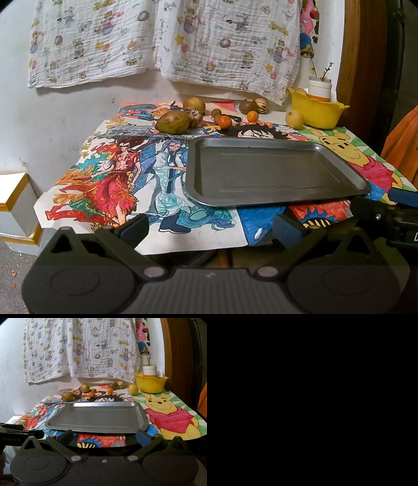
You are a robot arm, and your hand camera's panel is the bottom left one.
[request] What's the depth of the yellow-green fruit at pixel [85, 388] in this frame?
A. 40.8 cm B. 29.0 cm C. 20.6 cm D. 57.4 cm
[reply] D. 57.4 cm
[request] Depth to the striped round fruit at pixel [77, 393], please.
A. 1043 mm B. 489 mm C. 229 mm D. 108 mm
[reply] B. 489 mm
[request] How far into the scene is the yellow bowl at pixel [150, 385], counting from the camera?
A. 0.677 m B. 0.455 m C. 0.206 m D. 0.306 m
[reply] B. 0.455 m
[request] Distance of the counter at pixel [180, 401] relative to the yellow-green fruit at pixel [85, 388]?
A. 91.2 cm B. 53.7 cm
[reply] B. 53.7 cm
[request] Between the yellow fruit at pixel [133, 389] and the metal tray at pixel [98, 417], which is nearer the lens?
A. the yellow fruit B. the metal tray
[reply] B. the metal tray
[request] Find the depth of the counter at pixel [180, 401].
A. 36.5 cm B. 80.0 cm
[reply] A. 36.5 cm
